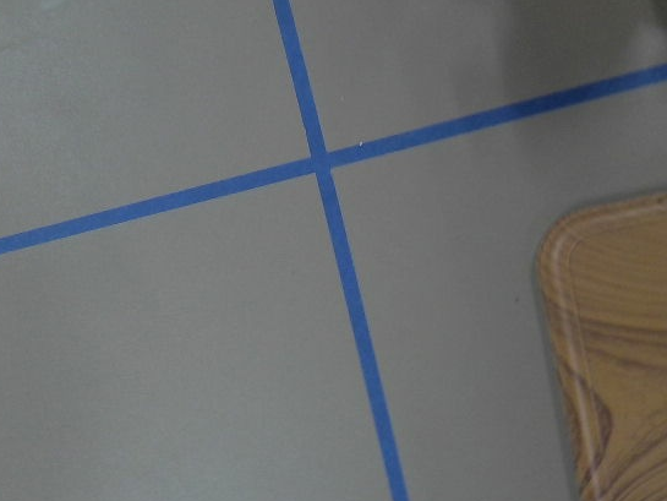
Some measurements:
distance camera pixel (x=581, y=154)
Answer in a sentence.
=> In this image, the depth of pixel (x=581, y=154) is roughly 33.9 cm.
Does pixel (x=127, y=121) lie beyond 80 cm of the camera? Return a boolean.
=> false
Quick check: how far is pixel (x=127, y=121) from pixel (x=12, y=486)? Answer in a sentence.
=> The vector from pixel (x=127, y=121) to pixel (x=12, y=486) has a length of 24.8 cm.
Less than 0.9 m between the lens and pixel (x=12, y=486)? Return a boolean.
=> true
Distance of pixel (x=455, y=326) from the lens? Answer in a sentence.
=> In this image, the depth of pixel (x=455, y=326) is roughly 34.5 cm.
